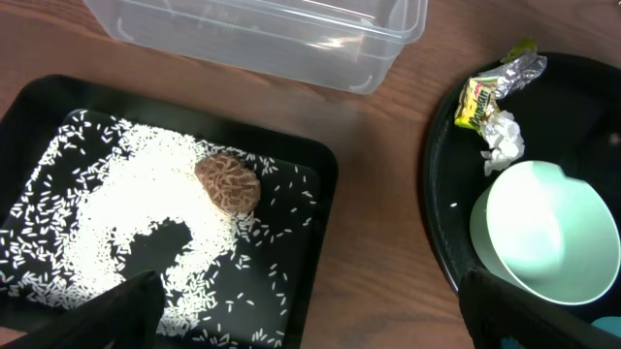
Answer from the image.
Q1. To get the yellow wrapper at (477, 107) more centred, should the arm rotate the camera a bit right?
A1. yes

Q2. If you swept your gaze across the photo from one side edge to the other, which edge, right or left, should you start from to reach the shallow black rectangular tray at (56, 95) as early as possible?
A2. left

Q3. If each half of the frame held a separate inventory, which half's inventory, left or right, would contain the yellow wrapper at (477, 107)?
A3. right

